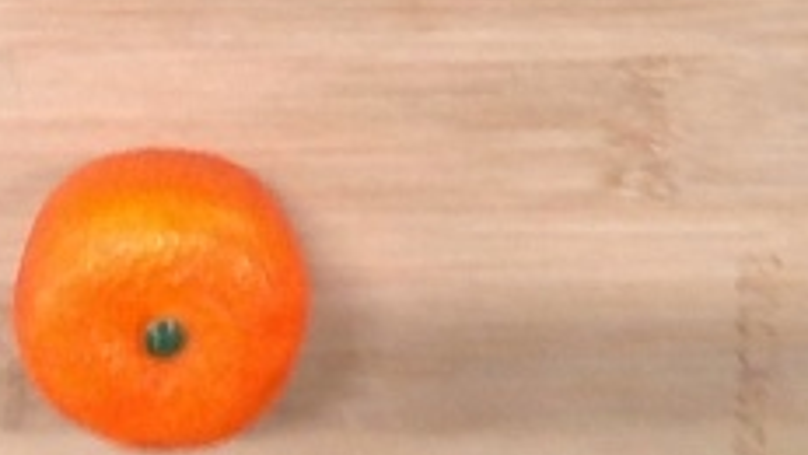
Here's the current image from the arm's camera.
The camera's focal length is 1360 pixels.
the orange at (159,278) width estimate (centimetres)	6.4
